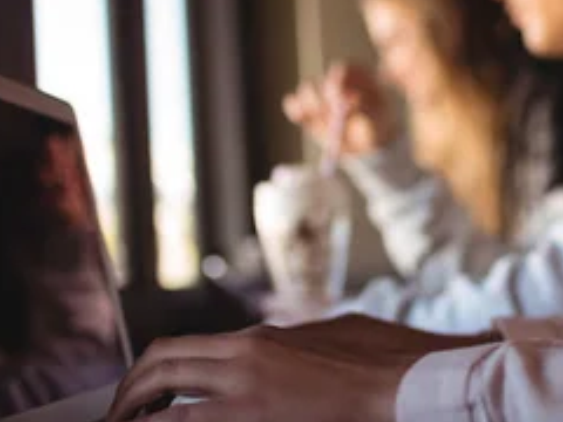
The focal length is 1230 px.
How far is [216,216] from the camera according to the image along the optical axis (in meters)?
2.70

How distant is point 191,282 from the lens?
2.41m

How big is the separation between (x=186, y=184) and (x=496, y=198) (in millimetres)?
651

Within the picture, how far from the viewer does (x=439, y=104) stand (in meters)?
2.70

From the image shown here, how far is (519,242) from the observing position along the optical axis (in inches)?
90.8

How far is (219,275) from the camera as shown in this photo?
2436 mm

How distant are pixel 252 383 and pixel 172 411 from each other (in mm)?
50

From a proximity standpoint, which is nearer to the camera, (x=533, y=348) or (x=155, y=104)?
(x=533, y=348)

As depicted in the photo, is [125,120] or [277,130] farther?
[277,130]

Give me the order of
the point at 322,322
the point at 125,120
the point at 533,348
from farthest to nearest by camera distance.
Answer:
the point at 125,120 → the point at 322,322 → the point at 533,348

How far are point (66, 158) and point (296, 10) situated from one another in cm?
212

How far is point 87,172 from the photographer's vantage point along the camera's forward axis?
3.51ft

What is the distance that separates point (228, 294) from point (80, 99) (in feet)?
1.26

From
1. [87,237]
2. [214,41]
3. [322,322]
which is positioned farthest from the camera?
[214,41]

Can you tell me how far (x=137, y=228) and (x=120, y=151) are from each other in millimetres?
134

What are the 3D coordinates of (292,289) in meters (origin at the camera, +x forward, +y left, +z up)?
(1.80, -0.02, -0.11)

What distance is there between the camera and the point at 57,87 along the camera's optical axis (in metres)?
1.78

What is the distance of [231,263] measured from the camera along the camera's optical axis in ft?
8.84

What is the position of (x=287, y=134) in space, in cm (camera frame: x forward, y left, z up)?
(297, -2, 18)

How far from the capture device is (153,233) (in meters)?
2.18

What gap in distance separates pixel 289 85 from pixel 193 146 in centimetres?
46

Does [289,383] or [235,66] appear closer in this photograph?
[289,383]

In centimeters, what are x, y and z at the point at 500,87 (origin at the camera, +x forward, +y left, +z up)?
(262, -47, 27)
